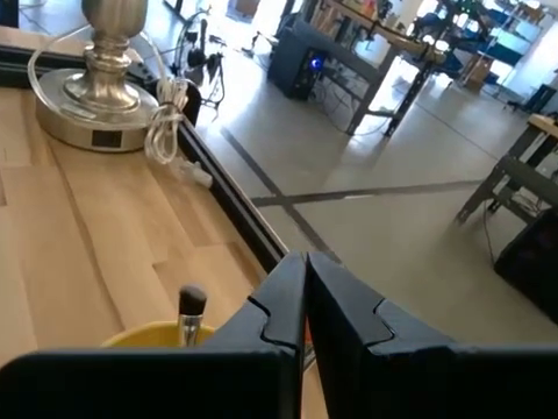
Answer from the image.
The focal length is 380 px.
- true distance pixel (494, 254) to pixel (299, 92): 2.08m.
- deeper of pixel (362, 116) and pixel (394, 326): Pixel (362, 116).
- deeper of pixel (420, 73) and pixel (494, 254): Pixel (420, 73).
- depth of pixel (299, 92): 3.44m.
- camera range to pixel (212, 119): 2.51m.
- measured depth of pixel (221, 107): 2.70m.
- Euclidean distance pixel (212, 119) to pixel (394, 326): 2.57m.
